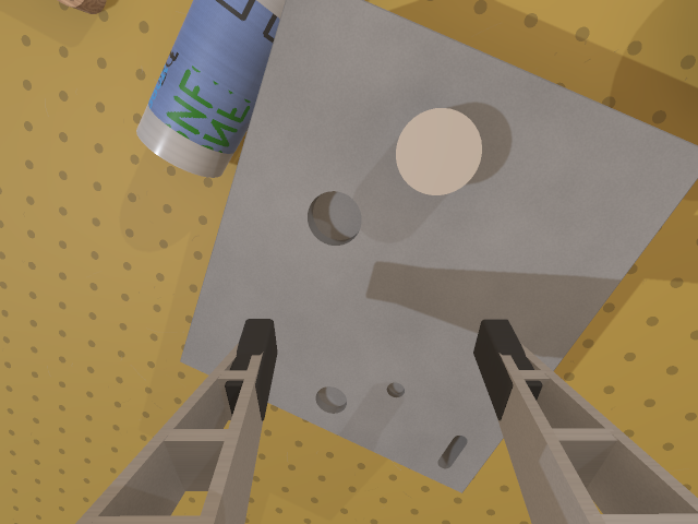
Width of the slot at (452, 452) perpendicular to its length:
0.6 centimetres
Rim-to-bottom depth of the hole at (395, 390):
0.3 centimetres
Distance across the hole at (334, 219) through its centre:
2.1 centimetres
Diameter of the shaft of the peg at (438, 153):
2.6 centimetres
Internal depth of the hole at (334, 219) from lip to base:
0.9 centimetres
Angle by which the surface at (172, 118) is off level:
1°
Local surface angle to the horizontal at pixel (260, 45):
48°
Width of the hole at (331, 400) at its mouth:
1.4 centimetres
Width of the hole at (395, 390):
0.8 centimetres
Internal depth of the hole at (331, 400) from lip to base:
0.5 centimetres
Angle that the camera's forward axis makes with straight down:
21°
